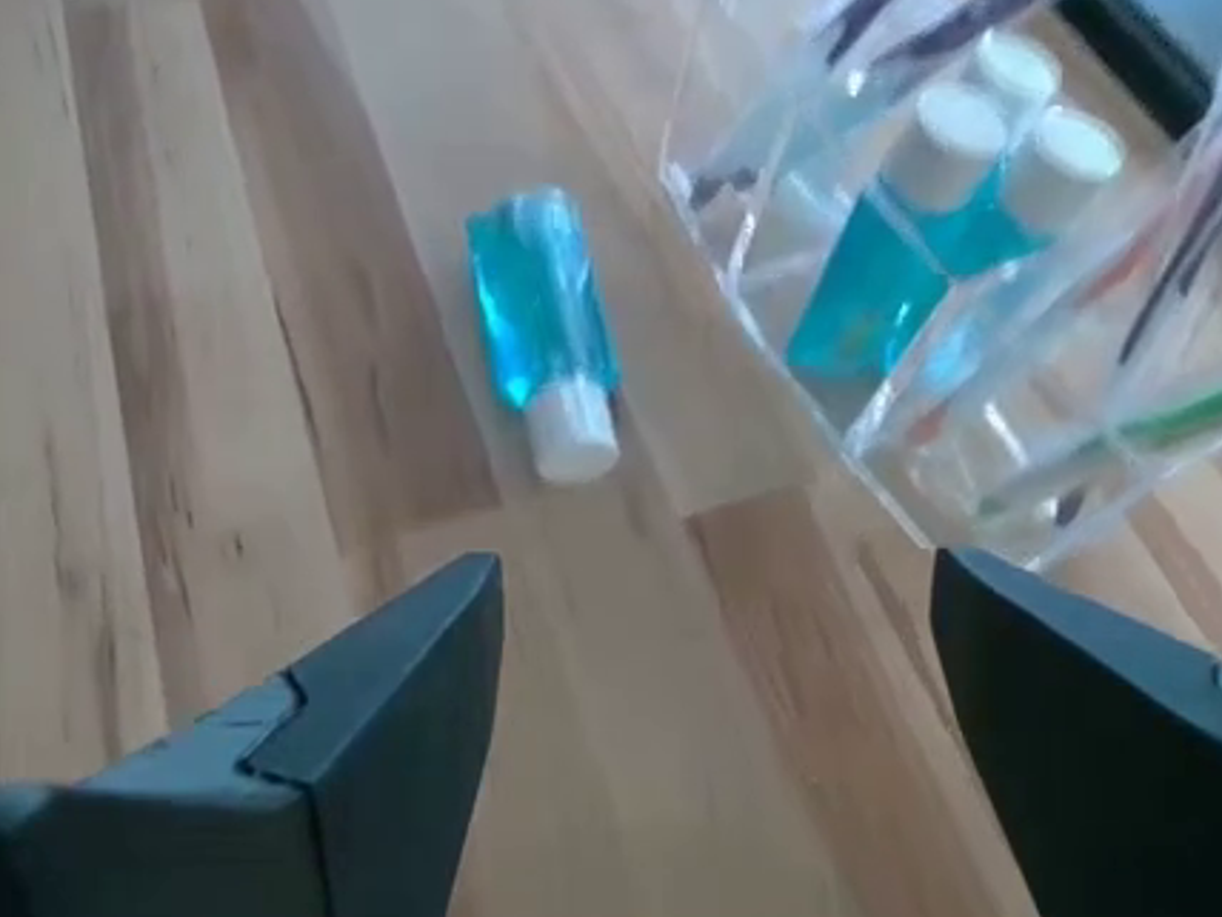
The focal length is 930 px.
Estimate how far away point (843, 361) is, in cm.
26.5
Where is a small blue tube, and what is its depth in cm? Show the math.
Pixel: (543, 335)
Edges: (483, 354), (605, 324)
Apparent size = sqrt((605 - 483)**2 + (354 - 324)**2) = 126 px
True size ~ 3.5 cm
Distance from the camera = focal length * true size / apparent size = 930 * 3.5 / 126 = 25.8 cm
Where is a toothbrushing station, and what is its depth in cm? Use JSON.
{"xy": [1057, 224], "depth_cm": 21.1}
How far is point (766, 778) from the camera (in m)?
0.22
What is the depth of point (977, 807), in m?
0.23
